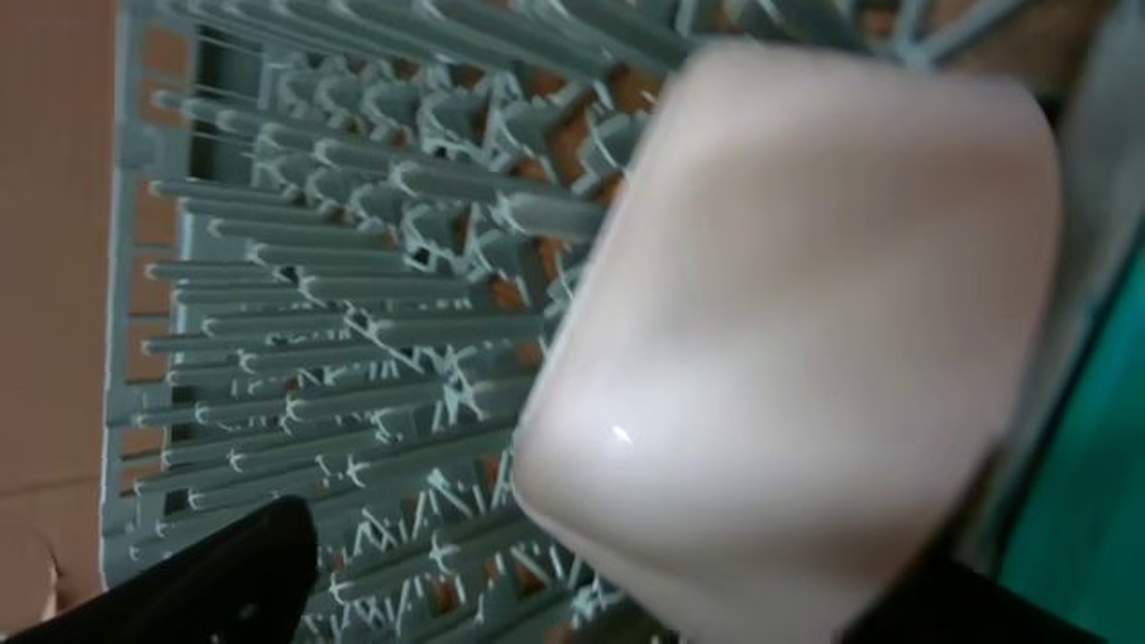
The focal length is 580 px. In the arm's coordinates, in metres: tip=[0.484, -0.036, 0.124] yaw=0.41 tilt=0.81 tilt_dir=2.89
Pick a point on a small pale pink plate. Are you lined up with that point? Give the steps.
Small pale pink plate: at (788, 305)
Where the gripper would land if lowered straight down: (805, 431)
Offset right in the image: about 0.031 m (as if seen from straight overhead; perspective puts the point's pixel left of the landing spot)
Offset up in the image: about 0.037 m
Image right, in the arm's axes = (cos(yaw), sin(yaw)) = (cos(0.41), sin(0.41)) = (0.917, 0.399)
Image up, in the arm's axes = (-sin(yaw), cos(yaw)) = (-0.399, 0.917)
Move = offset right * image right + offset up * image up = 0.031 * (0.917, 0.399) + 0.037 * (-0.399, 0.917) = (0.014, 0.046) m
Goal = tip + move = (0.484, -0.036) + (0.014, 0.046) = (0.498, 0.010) m
Length of the move = sqrt(0.014^2 + 0.046^2) = 0.048 m
Lined up (within 0.02 m)? 0.048 >= 0.02, so no
